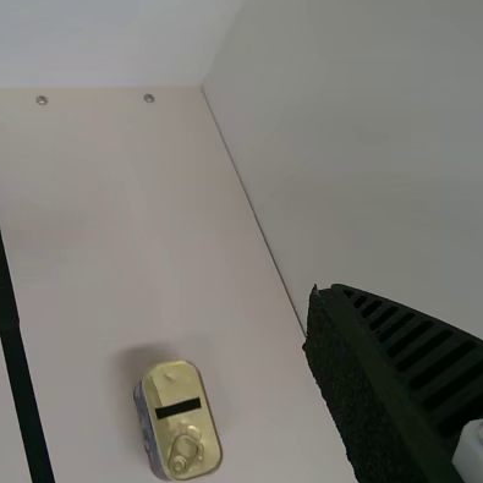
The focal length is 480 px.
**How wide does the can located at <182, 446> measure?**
~6.3 cm

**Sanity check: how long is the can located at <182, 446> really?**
~10.0 cm

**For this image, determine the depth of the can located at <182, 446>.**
~40.8 cm

